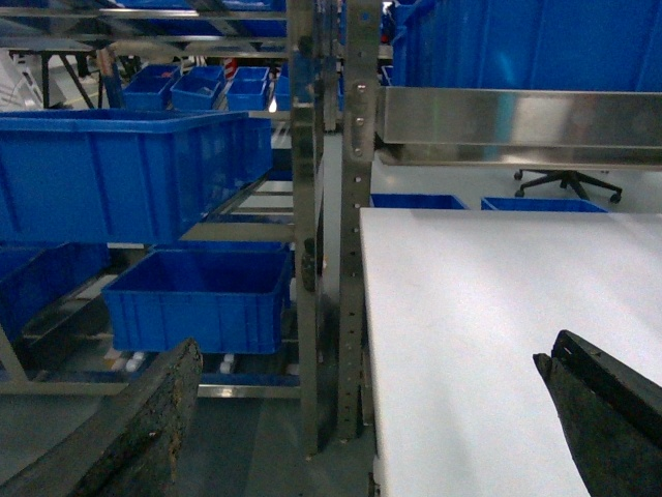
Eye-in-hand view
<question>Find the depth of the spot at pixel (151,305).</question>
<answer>approximately 39.6 inches</answer>
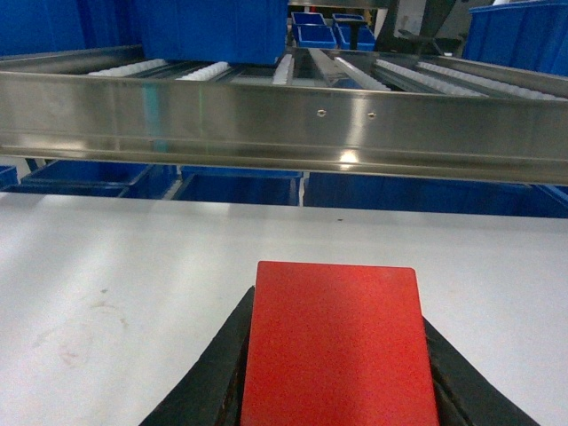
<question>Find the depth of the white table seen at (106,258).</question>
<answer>approximately 16.8 inches</answer>
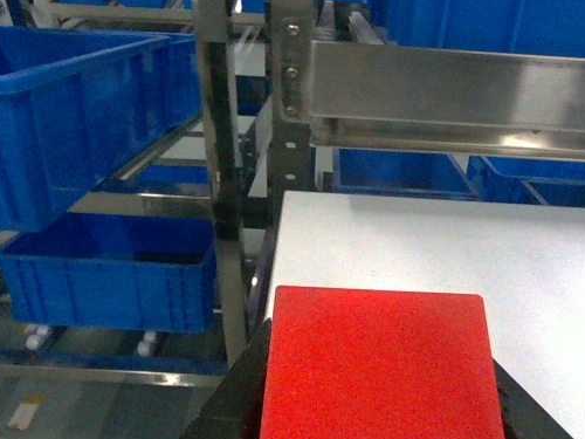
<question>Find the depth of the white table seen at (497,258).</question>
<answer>approximately 18.1 inches</answer>
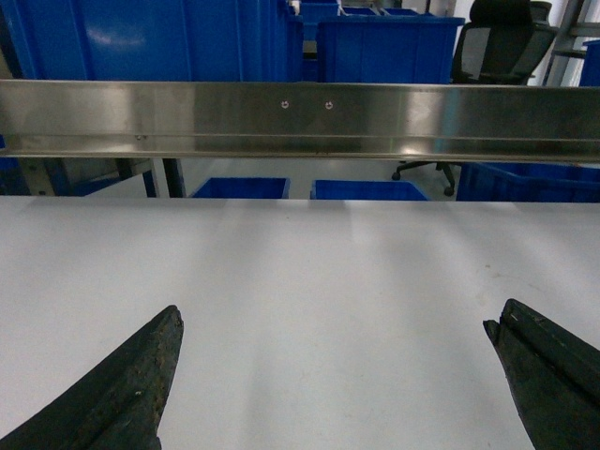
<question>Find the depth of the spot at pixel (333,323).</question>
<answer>approximately 14.6 inches</answer>
